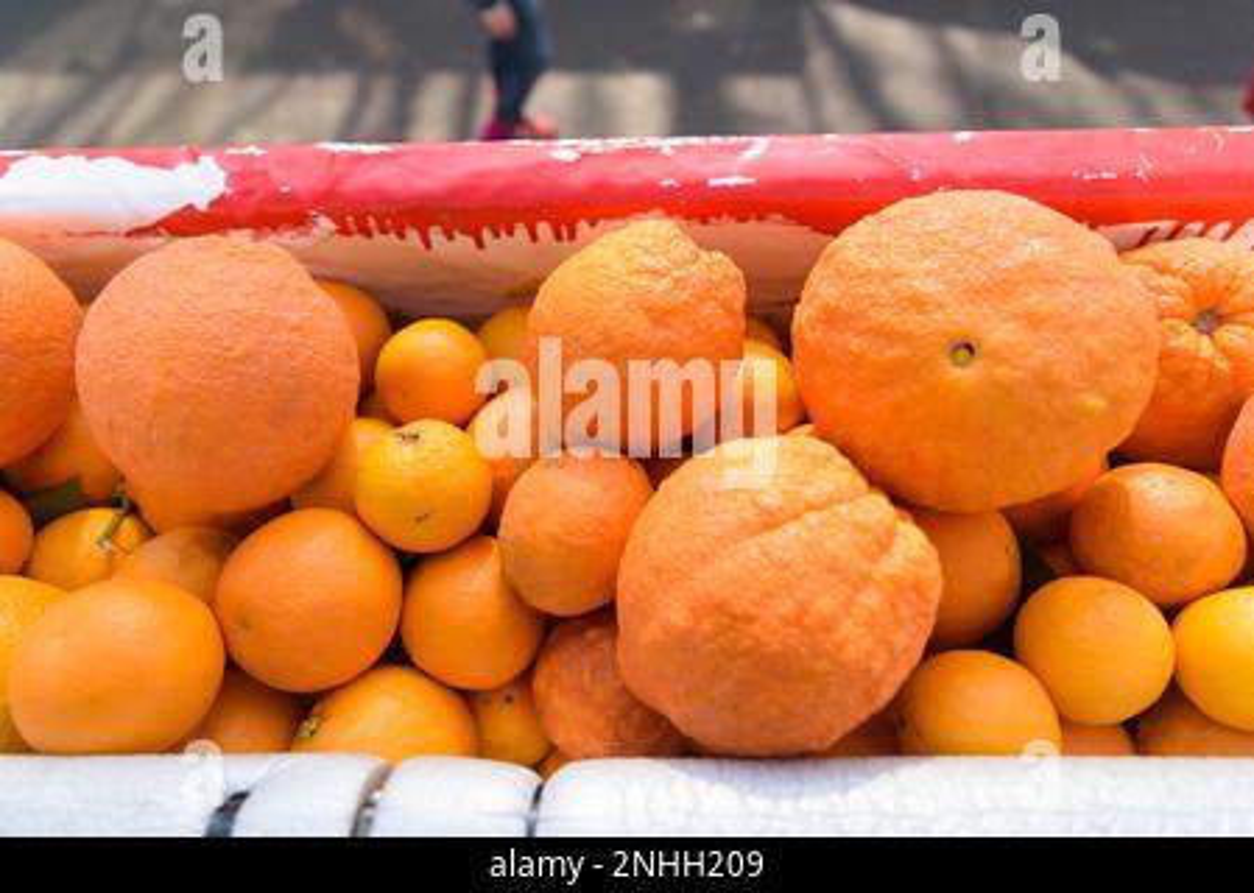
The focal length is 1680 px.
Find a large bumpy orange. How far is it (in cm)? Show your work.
Pixel: (973, 350)
Edge pixels: (794, 336), (1154, 361)
Size in pixels = sqrt((1154 - 794)**2 + (361 - 336)**2) = 361 px
Actual size ~ 12.5 cm
Depth = focal length * actual size / size in pixels = 1680 * 12.5 / 361 = 58.2 cm
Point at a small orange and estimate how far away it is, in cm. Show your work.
Pixel: (115, 671)
Edge pixels: (12, 707), (219, 634)
Size in pixels = sqrt((219 - 12)**2 + (707 - 634)**2) = 219 px
Actual size ~ 7.9 cm
Depth = focal length * actual size / size in pixels = 1680 * 7.9 / 219 = 60.6 cm
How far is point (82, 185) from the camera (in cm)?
75.3
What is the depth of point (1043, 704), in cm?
61.0
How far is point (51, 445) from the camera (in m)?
0.739
